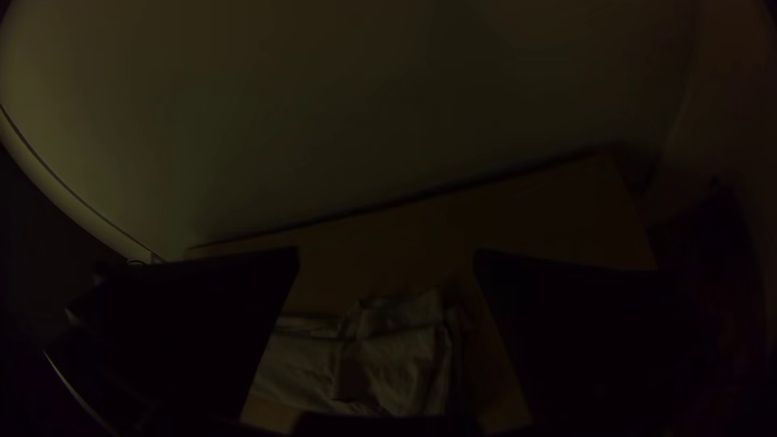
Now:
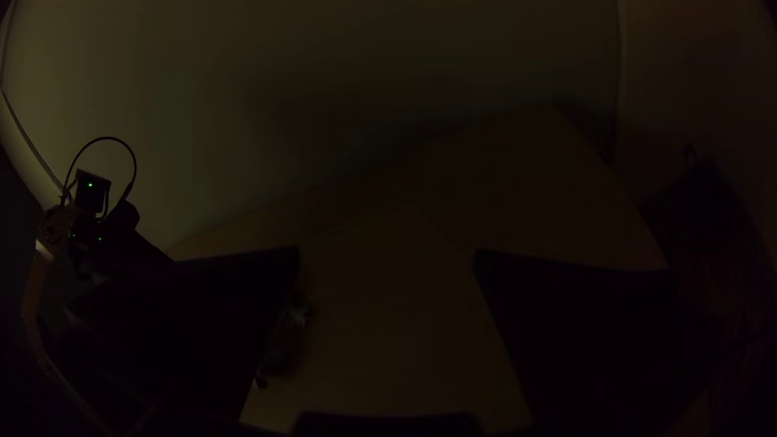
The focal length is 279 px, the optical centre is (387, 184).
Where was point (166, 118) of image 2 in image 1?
[173, 142]
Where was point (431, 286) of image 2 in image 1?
[476, 358]
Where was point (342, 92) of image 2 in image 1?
[391, 129]
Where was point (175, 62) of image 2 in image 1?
[176, 85]
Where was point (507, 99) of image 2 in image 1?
[567, 142]
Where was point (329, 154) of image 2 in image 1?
[368, 185]
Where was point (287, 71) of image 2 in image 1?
[323, 103]
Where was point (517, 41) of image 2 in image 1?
[594, 87]
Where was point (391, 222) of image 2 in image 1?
[439, 284]
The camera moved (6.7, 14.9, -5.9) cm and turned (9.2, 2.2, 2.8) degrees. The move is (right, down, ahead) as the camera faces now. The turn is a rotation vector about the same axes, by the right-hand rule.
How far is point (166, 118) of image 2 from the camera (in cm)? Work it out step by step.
In image 1: (173, 142)
Lens distortion: too large to triangulate
Depth by eye ≈ 45.2 cm
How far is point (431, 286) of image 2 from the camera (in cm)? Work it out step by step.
In image 1: (476, 358)
Lens distortion: too large to triangulate
Depth by eye ≈ 33.2 cm
